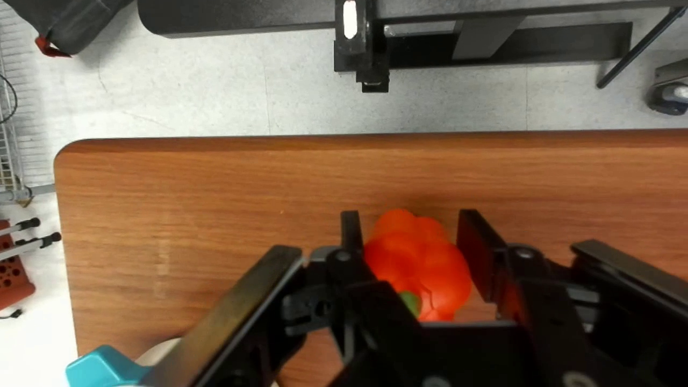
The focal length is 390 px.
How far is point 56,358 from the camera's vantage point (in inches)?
51.76

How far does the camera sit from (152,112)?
42.91 inches

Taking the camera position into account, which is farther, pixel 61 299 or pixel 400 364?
pixel 61 299

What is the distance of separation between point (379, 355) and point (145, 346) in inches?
9.46

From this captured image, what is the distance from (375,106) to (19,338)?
56.10 inches

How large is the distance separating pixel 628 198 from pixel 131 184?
278 mm

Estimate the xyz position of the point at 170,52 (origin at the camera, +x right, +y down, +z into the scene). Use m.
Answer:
(-0.466, -0.380, 1.051)

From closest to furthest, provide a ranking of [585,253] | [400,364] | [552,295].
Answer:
[400,364] < [552,295] < [585,253]

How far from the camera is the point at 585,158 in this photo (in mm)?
193

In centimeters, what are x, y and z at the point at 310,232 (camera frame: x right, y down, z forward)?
(-2.0, 2.2, 22.9)

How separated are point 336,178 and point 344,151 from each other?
0.016 metres

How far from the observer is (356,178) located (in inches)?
8.59

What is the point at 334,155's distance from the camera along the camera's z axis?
219mm

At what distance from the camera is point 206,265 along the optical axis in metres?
0.246

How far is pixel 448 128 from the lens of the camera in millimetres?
917

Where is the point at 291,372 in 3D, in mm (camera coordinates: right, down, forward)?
(-34, 111, 246)

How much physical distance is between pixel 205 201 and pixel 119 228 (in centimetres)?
6.5

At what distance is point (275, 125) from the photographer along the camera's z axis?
1.013 m

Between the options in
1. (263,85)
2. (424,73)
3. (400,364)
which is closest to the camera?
(400,364)

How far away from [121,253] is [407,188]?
18.9cm

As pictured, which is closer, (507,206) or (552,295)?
(552,295)

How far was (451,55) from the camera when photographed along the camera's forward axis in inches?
34.71

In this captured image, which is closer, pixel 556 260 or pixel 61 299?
pixel 556 260
